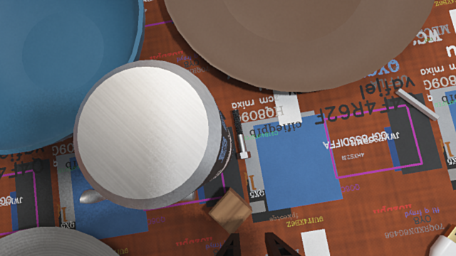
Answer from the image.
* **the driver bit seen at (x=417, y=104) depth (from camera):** 21.4 cm
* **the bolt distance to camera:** 21.5 cm
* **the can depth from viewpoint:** 9.0 cm
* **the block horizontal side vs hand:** left
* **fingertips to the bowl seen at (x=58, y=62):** 21.7 cm
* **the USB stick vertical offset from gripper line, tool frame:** down: 2.7 cm
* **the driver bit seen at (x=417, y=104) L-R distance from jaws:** right: 13.7 cm
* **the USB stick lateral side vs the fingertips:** right
